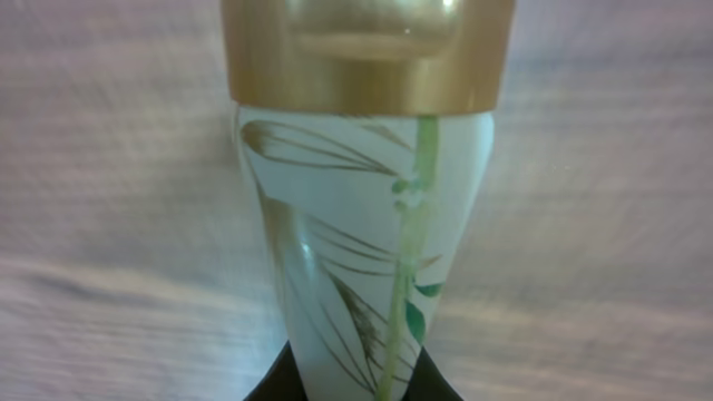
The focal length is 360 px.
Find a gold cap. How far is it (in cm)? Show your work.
Location: (399, 57)
Opposite edges: (227, 57), (504, 57)
Size in the image = 504 − 227 = 277 px
Actual size ≈ 10.4 cm
Distance = focal length × actual size / size in the image = 360 × 10.4 / 277 = 13.5 cm
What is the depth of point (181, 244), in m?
0.14
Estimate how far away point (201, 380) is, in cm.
15.6
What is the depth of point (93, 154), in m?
0.14
